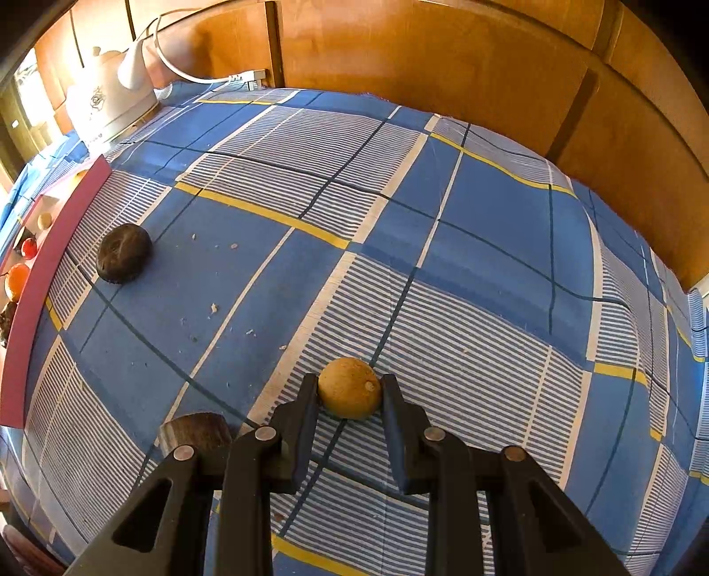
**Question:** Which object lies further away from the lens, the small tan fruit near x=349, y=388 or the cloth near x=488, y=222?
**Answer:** the cloth

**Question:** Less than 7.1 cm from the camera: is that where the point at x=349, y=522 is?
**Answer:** nope

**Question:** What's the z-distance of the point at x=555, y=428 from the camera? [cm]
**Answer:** 11.2 cm

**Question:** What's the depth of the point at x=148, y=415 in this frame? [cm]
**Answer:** 10.9 cm

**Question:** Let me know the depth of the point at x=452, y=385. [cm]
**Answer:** 12.4 cm

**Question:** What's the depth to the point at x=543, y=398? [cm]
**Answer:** 12.0 cm

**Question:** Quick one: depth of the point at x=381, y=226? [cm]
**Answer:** 16.2 cm

